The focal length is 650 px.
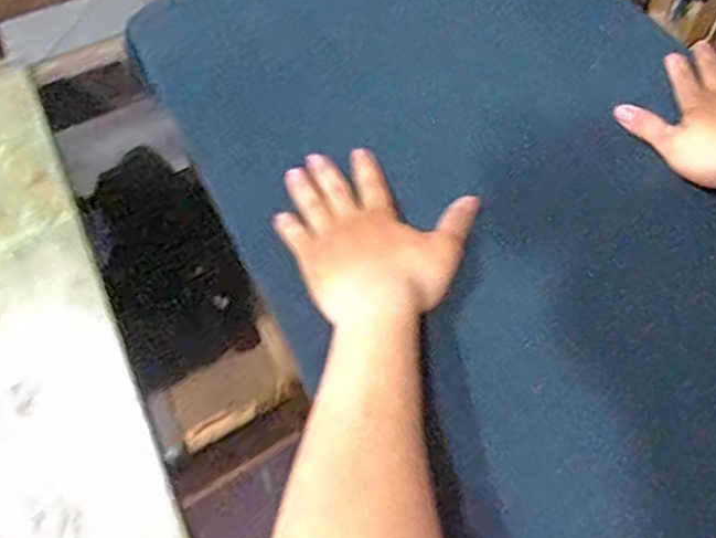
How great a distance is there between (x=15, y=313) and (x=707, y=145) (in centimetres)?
45.5

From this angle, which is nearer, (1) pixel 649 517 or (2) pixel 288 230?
(2) pixel 288 230

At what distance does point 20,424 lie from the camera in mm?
416

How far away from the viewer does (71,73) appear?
645mm

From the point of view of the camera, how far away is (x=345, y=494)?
27.7cm

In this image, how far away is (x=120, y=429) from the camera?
40.6 cm

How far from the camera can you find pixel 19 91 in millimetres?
545

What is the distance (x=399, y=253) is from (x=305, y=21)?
0.37 m

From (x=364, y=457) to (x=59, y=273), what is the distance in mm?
270

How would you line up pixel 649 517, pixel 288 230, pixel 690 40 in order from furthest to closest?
pixel 690 40 > pixel 649 517 > pixel 288 230

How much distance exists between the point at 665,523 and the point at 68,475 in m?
0.68

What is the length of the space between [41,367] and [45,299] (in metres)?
0.04

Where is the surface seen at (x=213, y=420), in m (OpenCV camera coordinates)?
(-0.207, 0.220, 1.100)

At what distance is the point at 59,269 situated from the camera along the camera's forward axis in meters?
0.47

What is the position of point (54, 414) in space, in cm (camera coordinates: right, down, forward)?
(-16.3, 7.6, 41.6)

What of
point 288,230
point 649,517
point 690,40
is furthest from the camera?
point 690,40

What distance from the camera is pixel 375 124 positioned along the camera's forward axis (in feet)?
2.26

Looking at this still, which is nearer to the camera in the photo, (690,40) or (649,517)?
(649,517)

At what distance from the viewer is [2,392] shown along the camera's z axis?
0.43 m

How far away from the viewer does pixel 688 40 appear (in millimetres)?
1501

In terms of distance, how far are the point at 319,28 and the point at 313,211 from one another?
12.04 inches

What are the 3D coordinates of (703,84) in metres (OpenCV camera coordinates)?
(0.268, -0.142, 0.456)
